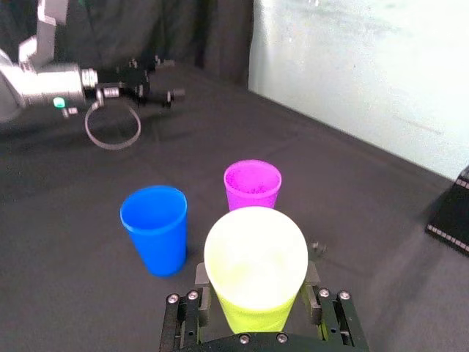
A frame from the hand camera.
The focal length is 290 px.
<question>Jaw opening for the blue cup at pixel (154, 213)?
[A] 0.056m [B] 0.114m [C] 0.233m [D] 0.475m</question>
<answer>A</answer>
